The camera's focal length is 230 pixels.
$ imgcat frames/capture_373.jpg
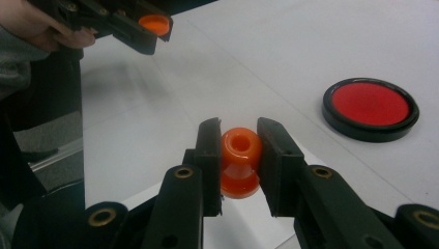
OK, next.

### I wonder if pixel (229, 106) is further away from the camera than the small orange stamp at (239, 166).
yes

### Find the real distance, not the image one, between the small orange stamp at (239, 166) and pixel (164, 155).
about 13.1 centimeters

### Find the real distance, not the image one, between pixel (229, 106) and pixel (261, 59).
about 9.2 centimeters

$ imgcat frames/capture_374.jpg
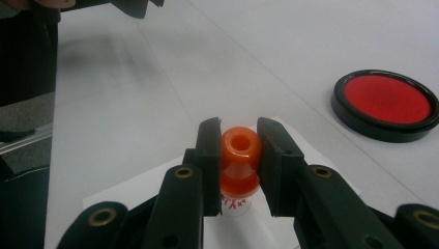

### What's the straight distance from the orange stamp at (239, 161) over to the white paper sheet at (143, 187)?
about 9.0 centimeters

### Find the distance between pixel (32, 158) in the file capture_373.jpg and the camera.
about 113.6 centimeters

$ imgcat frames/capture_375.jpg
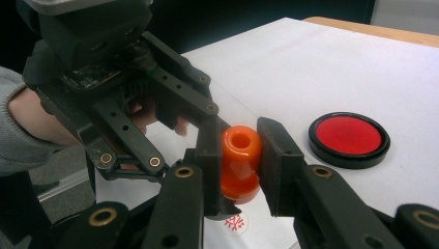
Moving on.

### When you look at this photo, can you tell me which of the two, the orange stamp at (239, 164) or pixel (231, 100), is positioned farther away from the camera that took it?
pixel (231, 100)

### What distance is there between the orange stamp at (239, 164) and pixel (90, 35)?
about 7.8 centimeters

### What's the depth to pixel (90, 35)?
about 9.0 centimeters

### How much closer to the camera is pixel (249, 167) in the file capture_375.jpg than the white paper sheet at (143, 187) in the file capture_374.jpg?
6.2 centimeters

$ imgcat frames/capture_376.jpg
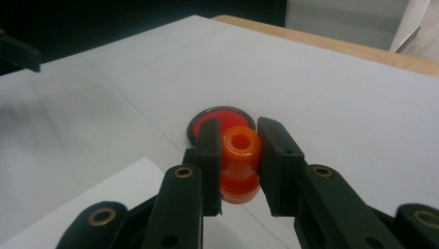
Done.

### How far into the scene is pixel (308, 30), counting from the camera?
about 156.8 centimeters

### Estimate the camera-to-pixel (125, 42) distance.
about 46.8 centimeters

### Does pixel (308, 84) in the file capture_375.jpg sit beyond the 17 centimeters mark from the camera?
yes

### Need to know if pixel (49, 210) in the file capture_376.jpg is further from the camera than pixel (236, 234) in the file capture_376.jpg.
yes

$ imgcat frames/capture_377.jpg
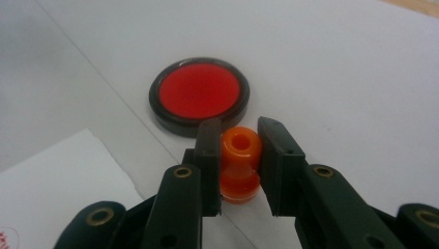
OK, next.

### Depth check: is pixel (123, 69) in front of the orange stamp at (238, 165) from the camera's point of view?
no

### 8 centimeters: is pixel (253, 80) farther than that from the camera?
yes

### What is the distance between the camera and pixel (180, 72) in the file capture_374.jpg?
about 23.1 centimeters

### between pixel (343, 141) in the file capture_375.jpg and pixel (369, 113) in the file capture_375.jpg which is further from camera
pixel (369, 113) in the file capture_375.jpg

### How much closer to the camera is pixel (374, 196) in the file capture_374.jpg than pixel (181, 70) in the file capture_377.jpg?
3.8 centimeters

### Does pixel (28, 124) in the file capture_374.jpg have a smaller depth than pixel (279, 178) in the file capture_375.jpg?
no

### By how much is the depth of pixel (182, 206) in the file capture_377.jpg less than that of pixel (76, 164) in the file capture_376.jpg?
16.9 centimeters

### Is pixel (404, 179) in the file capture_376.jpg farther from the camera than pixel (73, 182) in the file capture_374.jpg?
yes

